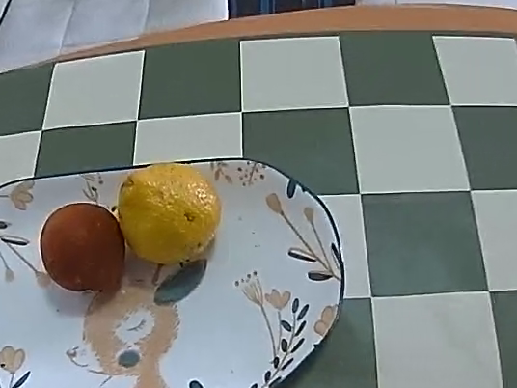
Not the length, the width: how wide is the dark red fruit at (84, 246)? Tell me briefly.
About 5.2 centimeters across.
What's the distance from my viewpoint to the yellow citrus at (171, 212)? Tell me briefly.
33.5 centimeters.
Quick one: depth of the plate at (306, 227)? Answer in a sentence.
I'd say 37.1 centimeters.
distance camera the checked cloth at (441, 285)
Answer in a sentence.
It's 36.8 centimeters away.
